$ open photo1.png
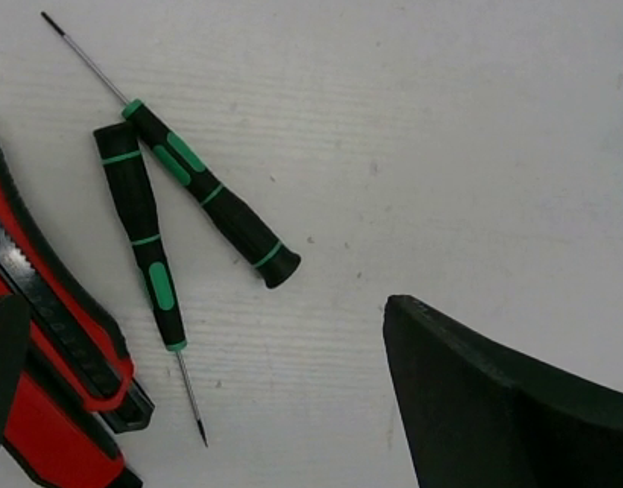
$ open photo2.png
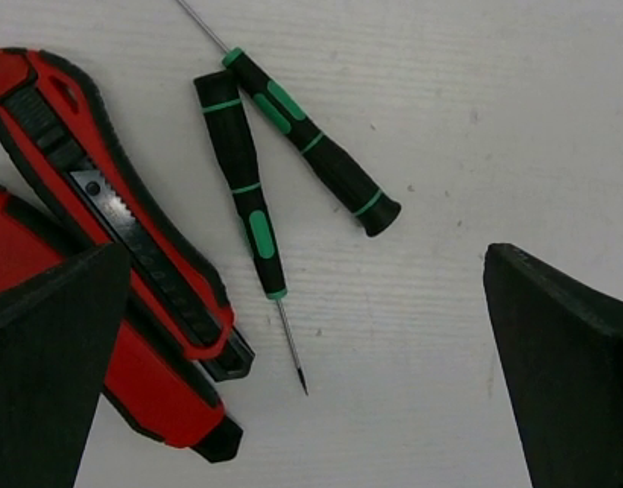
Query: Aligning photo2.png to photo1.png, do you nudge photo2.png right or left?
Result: left
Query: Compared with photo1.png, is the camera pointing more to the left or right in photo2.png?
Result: left
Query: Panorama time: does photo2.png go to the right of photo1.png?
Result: no
